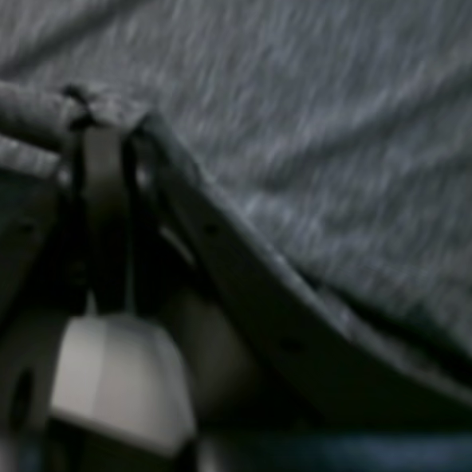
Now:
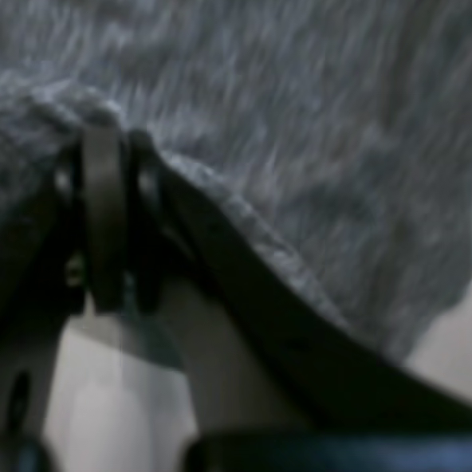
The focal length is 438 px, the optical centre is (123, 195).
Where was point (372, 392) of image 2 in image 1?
on the gripper
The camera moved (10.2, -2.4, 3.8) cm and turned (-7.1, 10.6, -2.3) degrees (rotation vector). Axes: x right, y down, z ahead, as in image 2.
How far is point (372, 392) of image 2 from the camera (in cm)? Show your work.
Match in image 1: it moves with the camera, so can't triangulate
Depth ~ 5.0 cm
